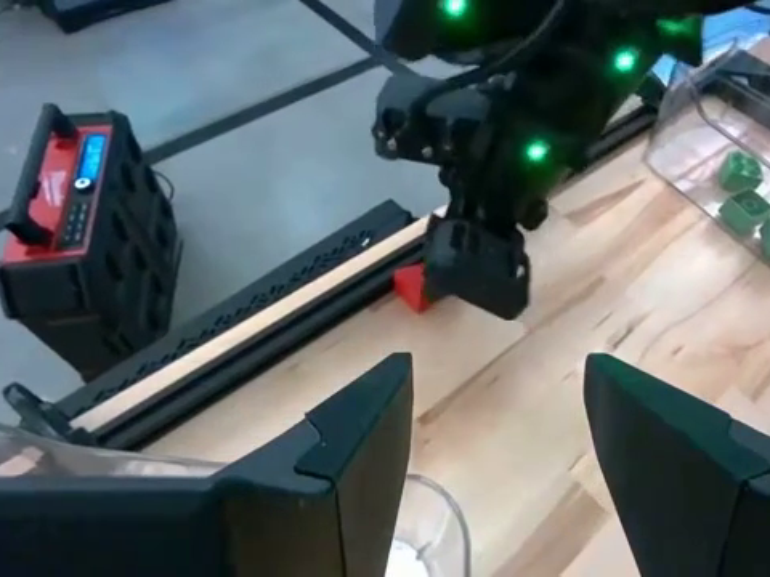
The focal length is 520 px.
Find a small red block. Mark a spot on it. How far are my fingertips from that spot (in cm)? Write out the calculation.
Where the fingertips would meet: at (499, 384), depth ≈ 11.0 cm
Small red block: at (408, 278), depth ≈ 39.7 cm
Forward = object depth − fingertip depth = 39.7 − 11.0 = 28.7 cm
Right of the fingertips ≈ -4.3 cm
Down from the fingertips ≈ -3.1 cm
Straight-line distance = √(forward² + right² + down²) = √(28.7² + (-4.3)² + (-3.1)²) = 29.2 cm
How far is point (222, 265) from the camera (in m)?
1.44
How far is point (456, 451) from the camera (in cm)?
34.7
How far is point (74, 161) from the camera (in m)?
1.07
